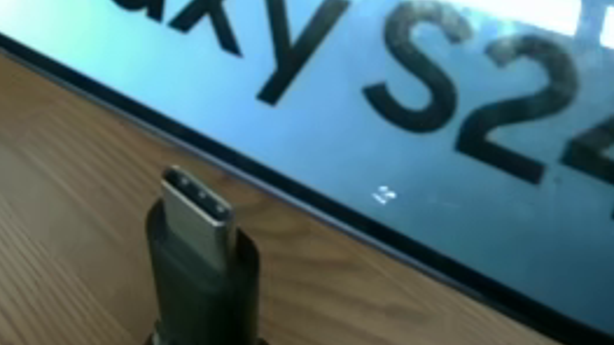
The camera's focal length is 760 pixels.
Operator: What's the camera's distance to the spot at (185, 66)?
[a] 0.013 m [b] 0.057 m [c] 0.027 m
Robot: b
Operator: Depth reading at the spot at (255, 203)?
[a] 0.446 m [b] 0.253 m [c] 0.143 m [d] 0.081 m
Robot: a
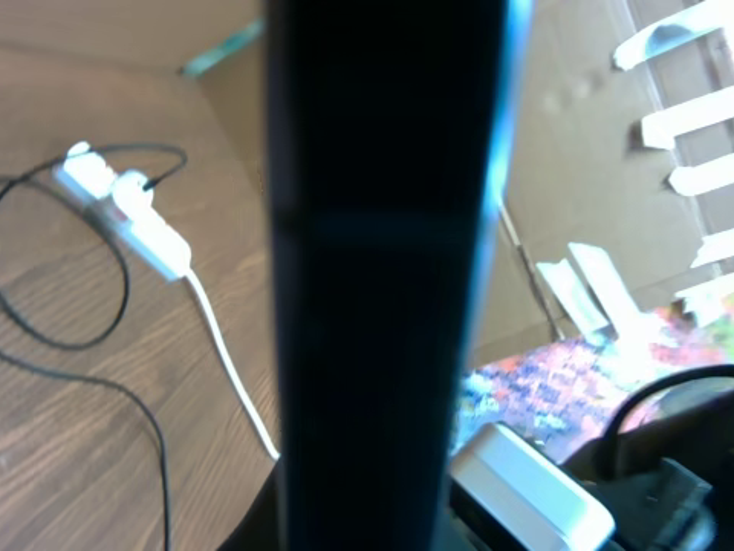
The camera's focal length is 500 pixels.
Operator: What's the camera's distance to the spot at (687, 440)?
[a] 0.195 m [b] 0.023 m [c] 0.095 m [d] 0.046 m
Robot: a
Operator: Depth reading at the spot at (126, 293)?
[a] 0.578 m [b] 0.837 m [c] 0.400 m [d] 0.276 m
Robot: a
